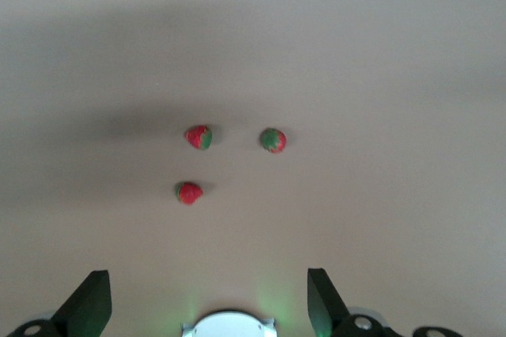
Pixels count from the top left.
- the berries at (199,137) ahead of fingertips along the approach axis (mm): 278
- the berries at (199,137) alignment move from the tool axis (mm; count right and down as positive): [-28, -47]
